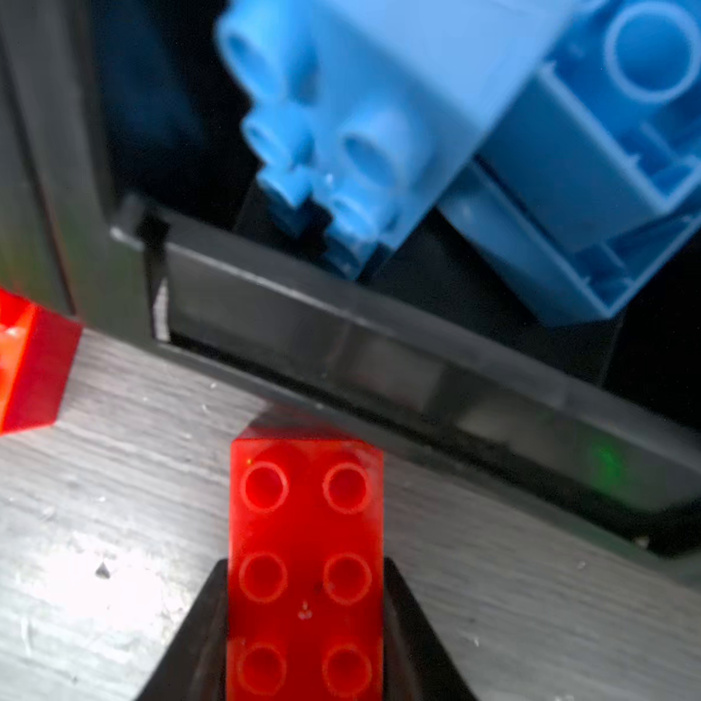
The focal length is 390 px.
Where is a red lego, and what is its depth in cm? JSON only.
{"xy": [308, 483], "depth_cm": 7.9}
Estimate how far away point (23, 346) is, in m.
0.084
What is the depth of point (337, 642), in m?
0.076
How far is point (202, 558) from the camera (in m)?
0.099
